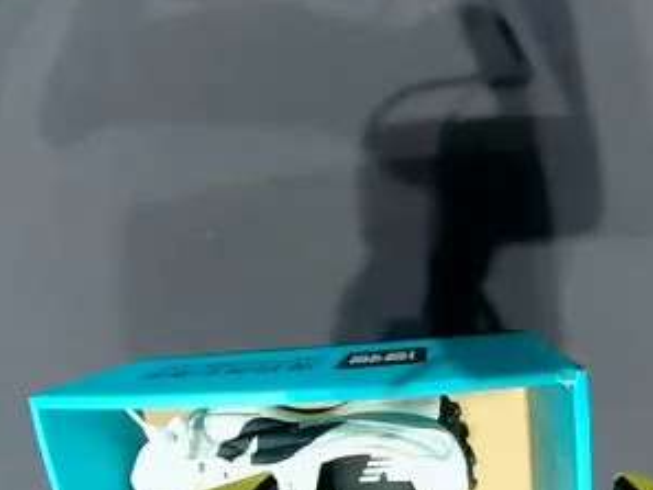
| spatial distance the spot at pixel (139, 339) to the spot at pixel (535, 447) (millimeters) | 365 |
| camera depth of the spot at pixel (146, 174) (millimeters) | 426 |
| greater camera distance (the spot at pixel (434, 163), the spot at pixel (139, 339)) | spot at pixel (139, 339) |
